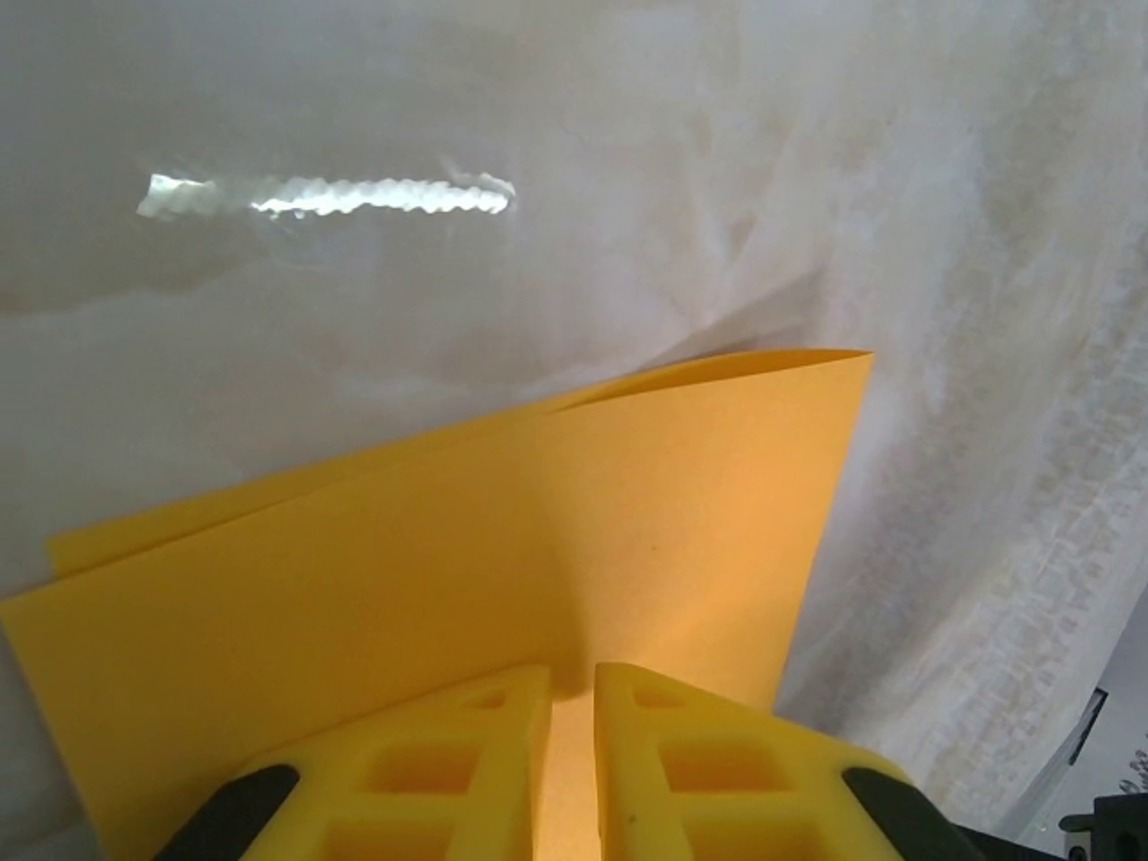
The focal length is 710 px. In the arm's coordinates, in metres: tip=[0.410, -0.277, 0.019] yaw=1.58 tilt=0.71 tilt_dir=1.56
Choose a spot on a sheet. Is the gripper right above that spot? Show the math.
Sheet: at (539, 521)
Spot straight below the gripper: (562, 689)
Offset right in the image: about -0.003 m
Offset up in the image: about 0.029 m
Image right, in the arm's axes = (cos(yaw), sin(yaw)) = (cos(1.58), sin(1.58)) = (-0.009, 1.000)
Image up, in the arm's axes = (-sin(yaw), cos(yaw)) = (-1.000, -0.009)
Move = offset right * image right + offset up * image up = -0.003 * (-0.009, 1.000) + 0.029 * (-1.000, -0.009) = (-0.029, -0.003) m
Goal = tip + move = (0.410, -0.277) + (-0.029, -0.003) = (0.381, -0.280) m
Length of the move = sqrt((-0.029)^2 + (-0.003)^2) = 0.029 m
Lined up (within 0.02 m)? 0.029 >= 0.02, so no
